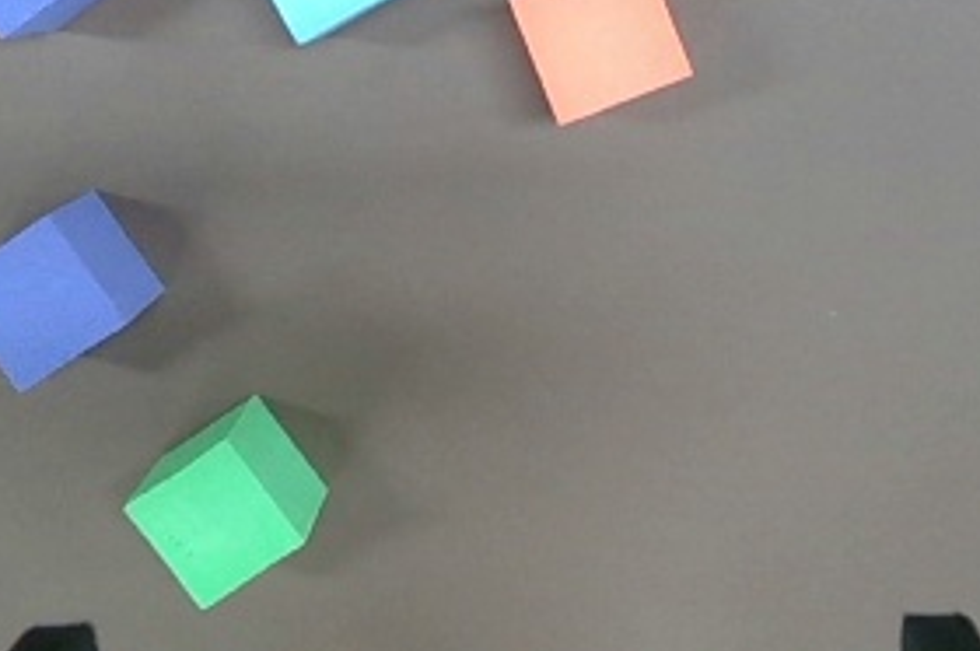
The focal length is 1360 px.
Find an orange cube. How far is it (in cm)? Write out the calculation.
Position in the image: (596, 22)
Opposite edges: (532, 62), (666, 10)
Size in pixels = sqrt((666 - 532)^2 + (62 - 10)^2) = 144 px
Actual size ≈ 6.1 cm
Distance = focal length * actual size / size in pixels = 1360 * 6.1 / 144 = 57.6 cm
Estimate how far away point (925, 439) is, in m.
0.670
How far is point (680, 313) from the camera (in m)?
0.660
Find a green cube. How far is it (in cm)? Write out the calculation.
Position in the image: (229, 502)
Opposite edges: (159, 553), (299, 454)
Size in pixels = sqrt((299 - 159)^2 + (553 - 454)^2) = 171 px
Actual size ≈ 7.6 cm
Distance = focal length * actual size / size in pixels = 1360 * 7.6 / 171 = 60.4 cm
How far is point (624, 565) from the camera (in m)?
0.681
